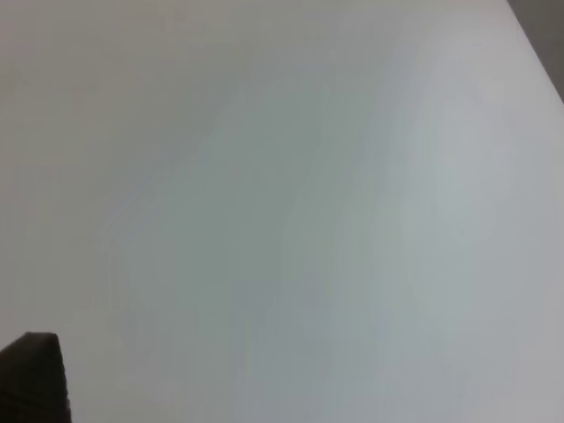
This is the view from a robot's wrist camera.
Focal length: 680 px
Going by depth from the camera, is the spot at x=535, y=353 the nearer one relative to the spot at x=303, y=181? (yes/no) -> Yes
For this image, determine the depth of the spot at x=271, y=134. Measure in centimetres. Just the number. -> 49.7
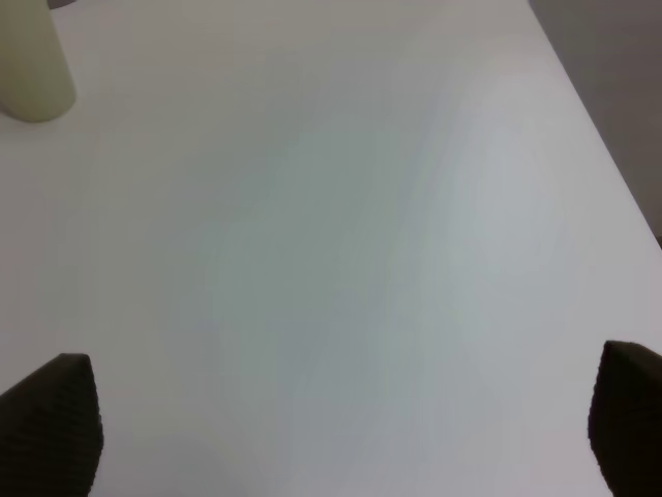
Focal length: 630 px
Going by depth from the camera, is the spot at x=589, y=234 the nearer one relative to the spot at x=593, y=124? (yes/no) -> Yes
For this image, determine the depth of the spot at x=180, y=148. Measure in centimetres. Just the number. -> 50.0
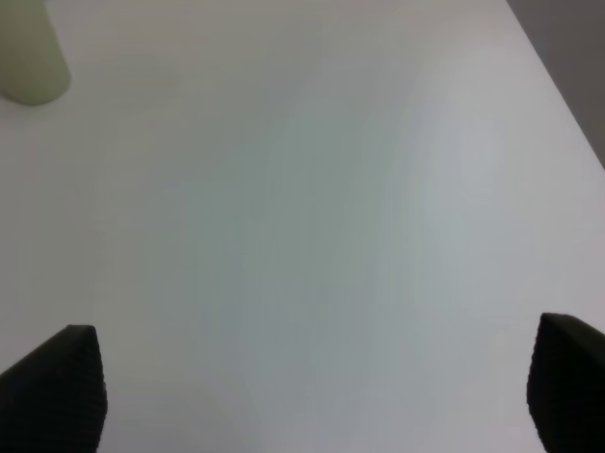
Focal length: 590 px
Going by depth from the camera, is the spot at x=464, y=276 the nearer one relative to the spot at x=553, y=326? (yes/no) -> No
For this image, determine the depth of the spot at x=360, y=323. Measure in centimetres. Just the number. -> 38.7
